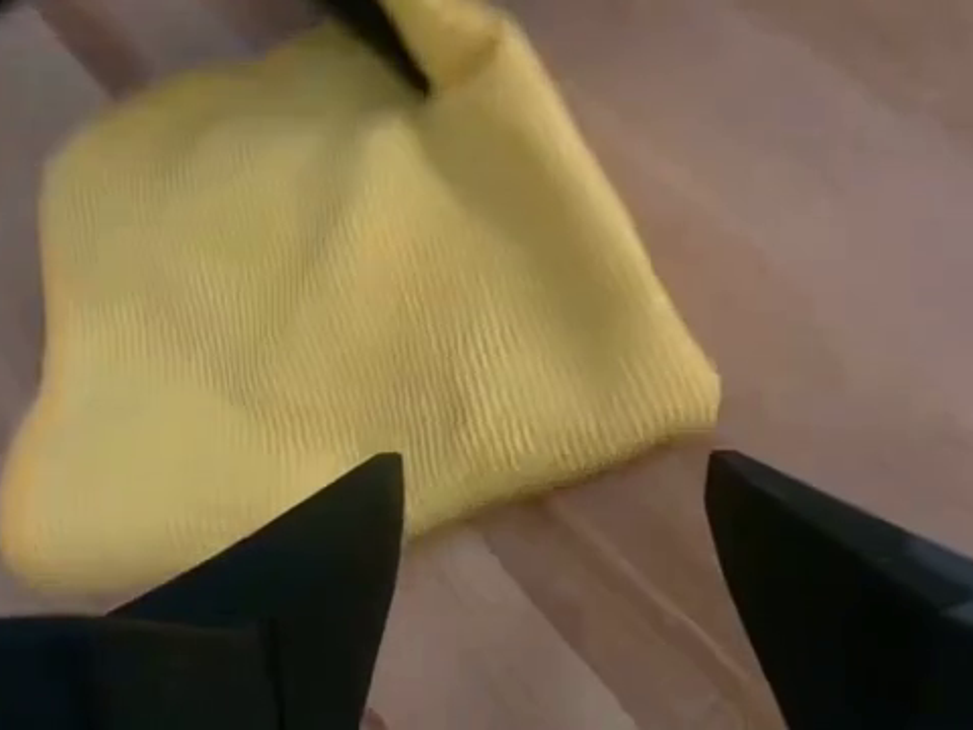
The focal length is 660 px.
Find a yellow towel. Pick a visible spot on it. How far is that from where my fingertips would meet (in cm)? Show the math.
Where the fingertips would meet: pixel (562, 480), depth ≈ 10.9 cm
Yellow towel: pixel (351, 284), depth ≈ 16.3 cm
Ahead = object depth − fingertip depth = 16.3 − 10.9 = 5.4 cm
Right of the fingertips ≈ -4.7 cm
Down from the fingertips ≈ -3.9 cm
Straight-line distance = √(ahead² + right² + down²) = √(5.4² + (-4.7)² + (-3.9)²) = 8.2 cm
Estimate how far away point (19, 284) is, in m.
0.209
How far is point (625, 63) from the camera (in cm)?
16.2
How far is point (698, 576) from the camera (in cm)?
13.5
